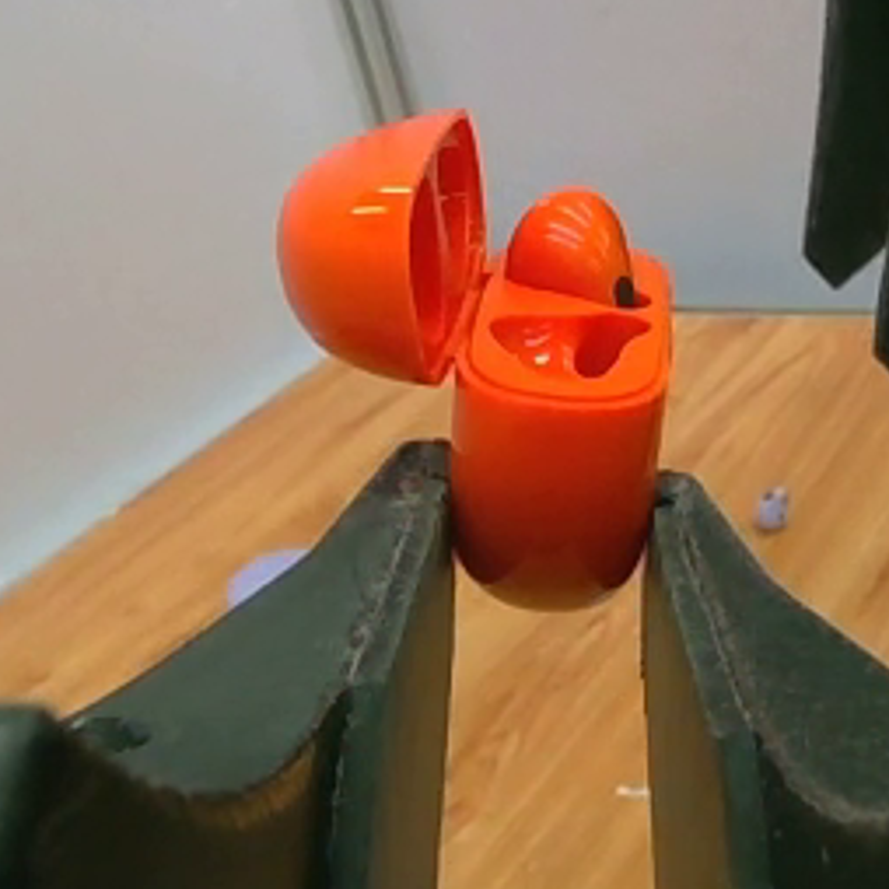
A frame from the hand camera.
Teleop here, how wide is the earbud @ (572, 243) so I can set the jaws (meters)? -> 0.012 meters
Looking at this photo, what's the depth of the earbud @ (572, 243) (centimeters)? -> 13.5 centimeters
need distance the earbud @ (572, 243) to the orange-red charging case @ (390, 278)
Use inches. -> 0.7 inches
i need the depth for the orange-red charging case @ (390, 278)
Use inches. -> 5.1 inches
